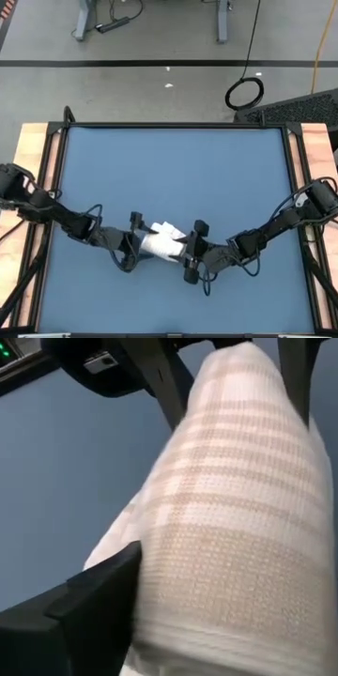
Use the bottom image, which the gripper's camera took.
Along the camera's viewing axis, the roll at [242, 563] is 83 millimetres out.
From the roll at [242, 563] to point [266, 618] it is 16 millimetres.
The distance from the camera to point [117, 564] is 88 millimetres.
